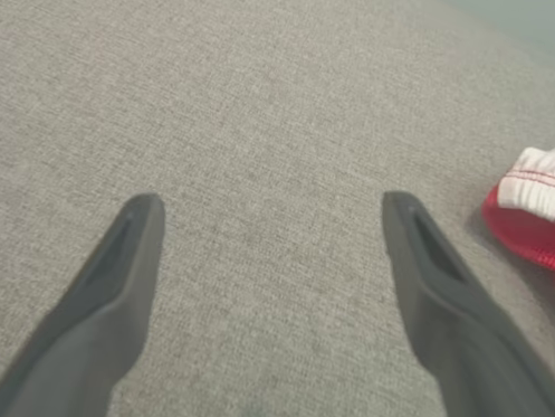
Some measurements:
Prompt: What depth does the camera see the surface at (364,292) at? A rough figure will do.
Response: 0.19 m

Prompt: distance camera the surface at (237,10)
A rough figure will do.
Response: 0.28 m

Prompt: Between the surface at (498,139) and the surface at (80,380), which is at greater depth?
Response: the surface at (498,139)

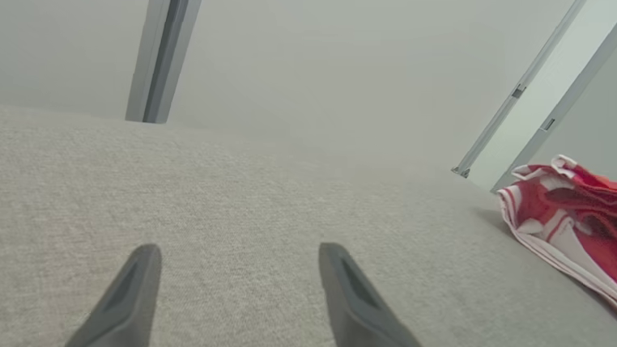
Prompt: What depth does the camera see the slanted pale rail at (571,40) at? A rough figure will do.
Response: 1.26 m

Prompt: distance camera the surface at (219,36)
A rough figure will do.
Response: 0.60 m

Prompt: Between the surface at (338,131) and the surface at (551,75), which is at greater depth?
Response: the surface at (551,75)

